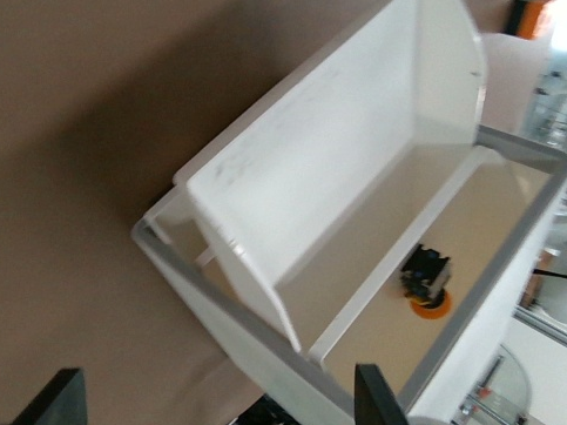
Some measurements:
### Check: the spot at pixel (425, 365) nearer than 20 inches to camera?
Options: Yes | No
Yes

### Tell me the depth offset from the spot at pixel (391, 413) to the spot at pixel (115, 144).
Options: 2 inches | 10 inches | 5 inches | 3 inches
10 inches

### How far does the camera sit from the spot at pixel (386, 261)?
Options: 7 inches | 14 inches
14 inches

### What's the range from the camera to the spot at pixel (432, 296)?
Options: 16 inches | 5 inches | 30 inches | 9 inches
16 inches

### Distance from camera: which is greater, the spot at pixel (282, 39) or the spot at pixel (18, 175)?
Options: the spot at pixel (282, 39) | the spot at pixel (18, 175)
the spot at pixel (282, 39)

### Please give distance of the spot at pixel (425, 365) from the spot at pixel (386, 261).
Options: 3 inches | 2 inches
3 inches

